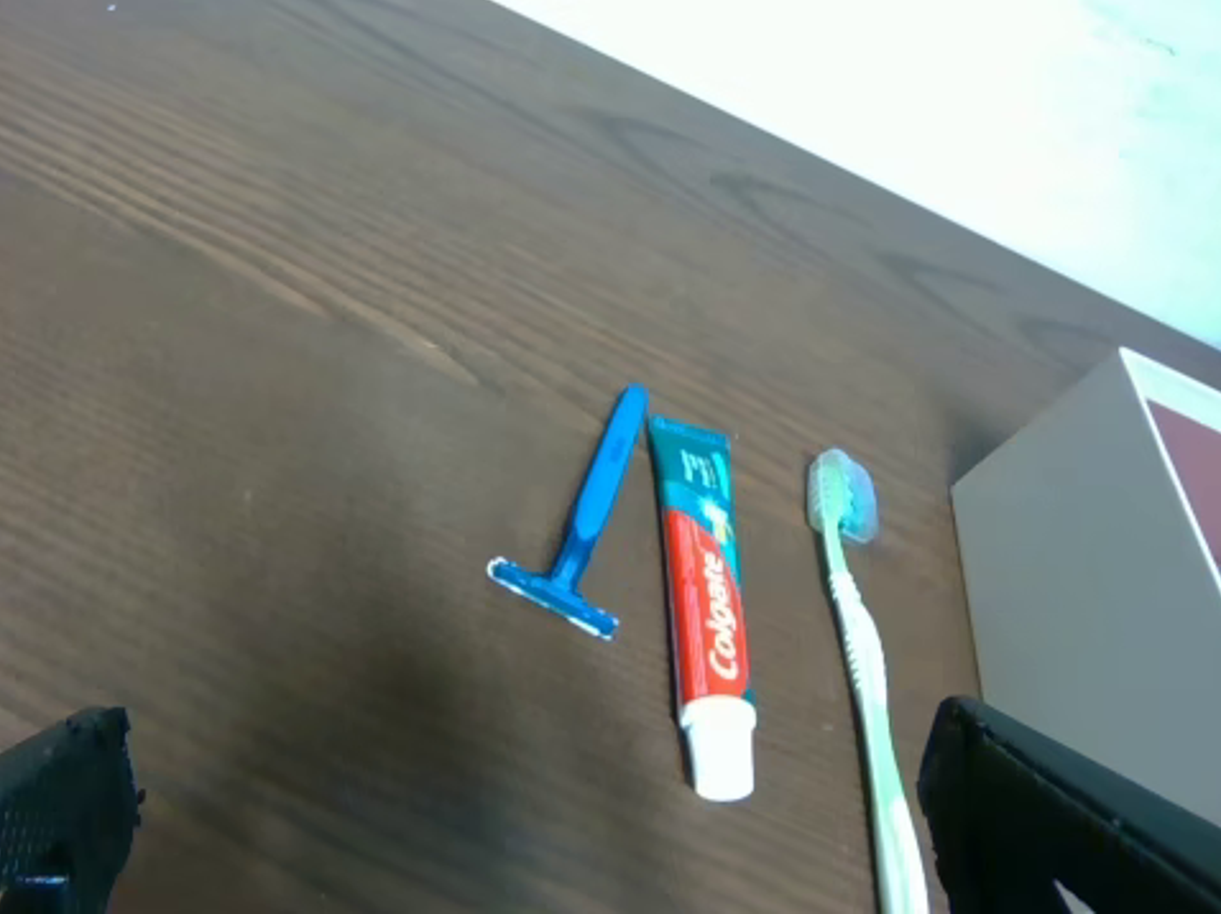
**Question:** Between the toothpaste tube @ [690, 450] and the blue razor @ [547, 591], which is further from where the shot was taken? Reply in plain English.
**Answer:** Out of the blue razor @ [547, 591] and the toothpaste tube @ [690, 450], the one further from the camera is the toothpaste tube.

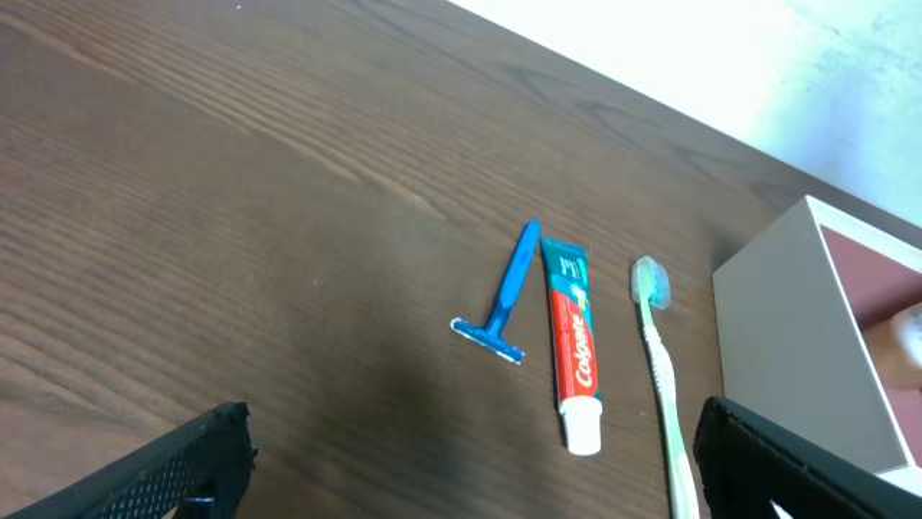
**Question:** Between the toothbrush @ [651, 293] and the blue razor @ [484, 336], which is further from where the shot was taken? Reply in plain English.
**Answer:** Out of the blue razor @ [484, 336] and the toothbrush @ [651, 293], the one further from the camera is the toothbrush.

